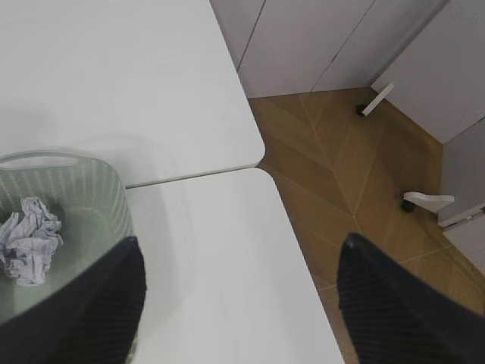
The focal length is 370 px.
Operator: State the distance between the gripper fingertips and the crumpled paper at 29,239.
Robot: 315 millimetres
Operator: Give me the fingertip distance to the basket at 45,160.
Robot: 311 millimetres
